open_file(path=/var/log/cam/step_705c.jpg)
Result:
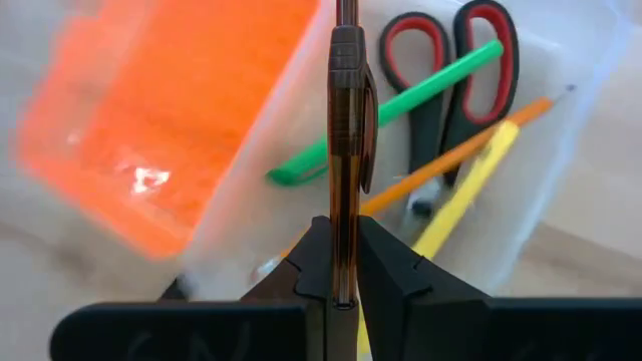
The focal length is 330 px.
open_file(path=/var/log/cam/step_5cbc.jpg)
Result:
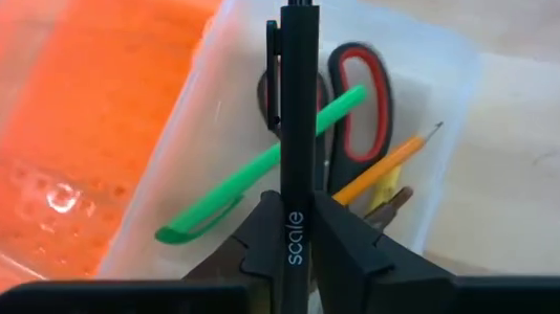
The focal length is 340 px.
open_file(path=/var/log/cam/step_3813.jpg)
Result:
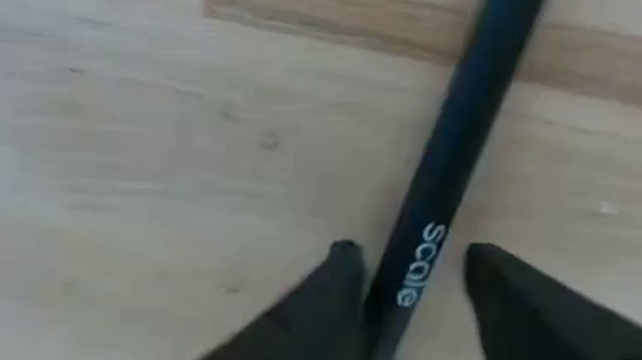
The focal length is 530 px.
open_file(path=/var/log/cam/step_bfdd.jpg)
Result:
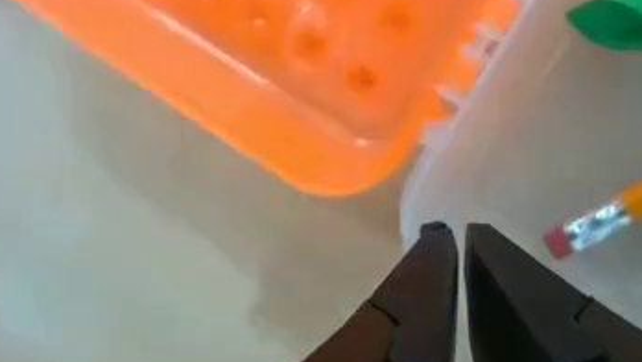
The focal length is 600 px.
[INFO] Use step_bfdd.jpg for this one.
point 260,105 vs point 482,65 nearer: point 482,65
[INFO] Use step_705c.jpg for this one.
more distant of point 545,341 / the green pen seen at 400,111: the green pen seen at 400,111
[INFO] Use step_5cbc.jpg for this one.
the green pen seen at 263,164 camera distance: 0.186 m
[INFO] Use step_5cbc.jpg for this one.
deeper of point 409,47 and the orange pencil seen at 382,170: point 409,47
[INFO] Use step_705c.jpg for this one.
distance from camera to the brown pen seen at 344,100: 0.078 m
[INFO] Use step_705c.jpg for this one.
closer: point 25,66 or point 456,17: point 456,17
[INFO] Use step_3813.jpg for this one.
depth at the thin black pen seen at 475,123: 0.087 m
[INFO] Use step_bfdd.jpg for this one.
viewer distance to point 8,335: 0.210 m
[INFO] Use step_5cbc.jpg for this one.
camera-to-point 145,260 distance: 0.199 m
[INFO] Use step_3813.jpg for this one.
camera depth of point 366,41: 0.087 m
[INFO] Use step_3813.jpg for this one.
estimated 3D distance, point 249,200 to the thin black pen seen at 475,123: 0.043 m
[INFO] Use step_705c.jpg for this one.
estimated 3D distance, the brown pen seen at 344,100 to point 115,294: 0.212 m
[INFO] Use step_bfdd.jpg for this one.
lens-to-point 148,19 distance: 0.169 m
